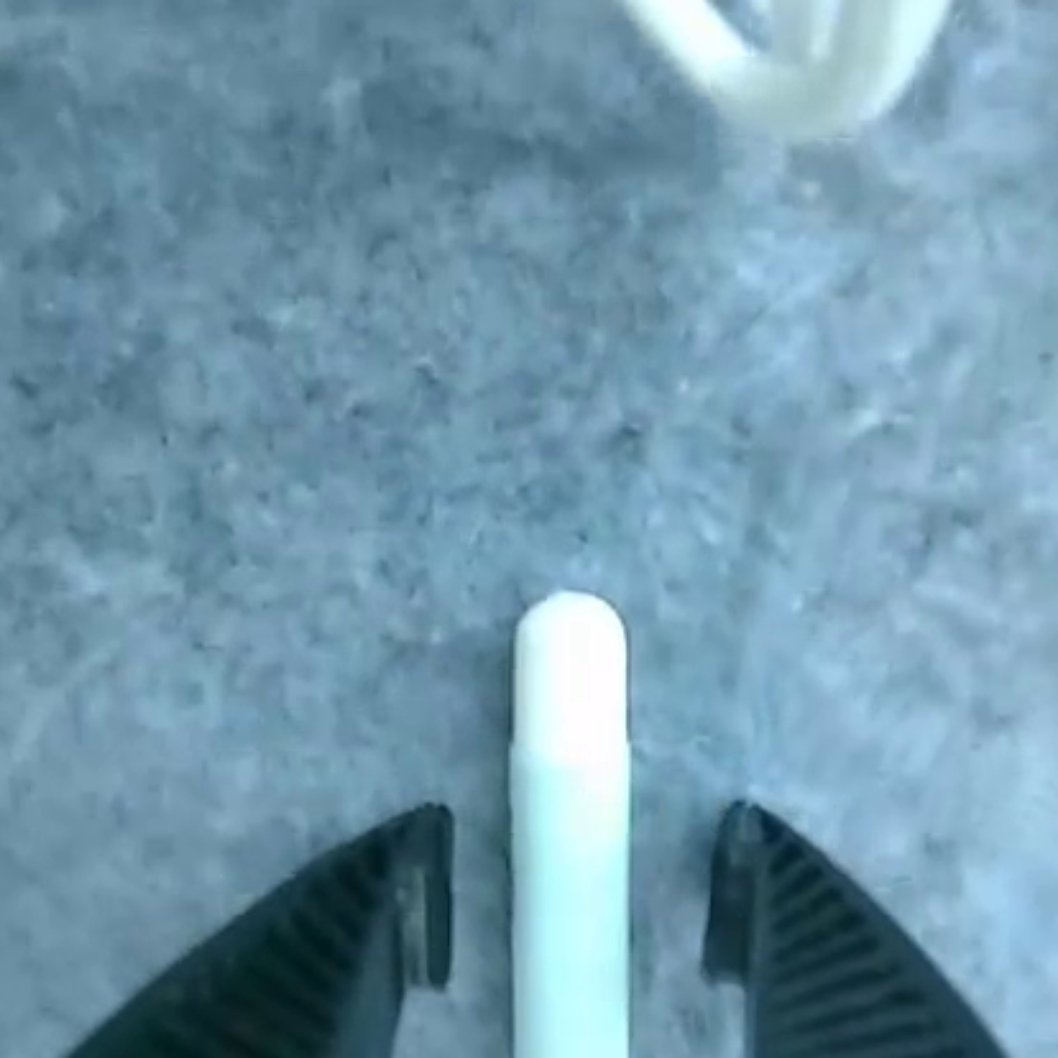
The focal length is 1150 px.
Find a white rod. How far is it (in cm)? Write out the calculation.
Pixel: (571, 744)
Opposite edges: (513, 896), (628, 895)
Size in the image = √((628 - 513)² + (896 - 895)²) = 115 px
Actual size ≈ 1.2 cm
Depth = focal length × actual size / size in the image = 1150 × 1.2 / 115 = 12.0 cm
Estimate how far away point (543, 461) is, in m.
0.119
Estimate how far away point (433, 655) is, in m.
0.123
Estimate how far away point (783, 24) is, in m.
0.111
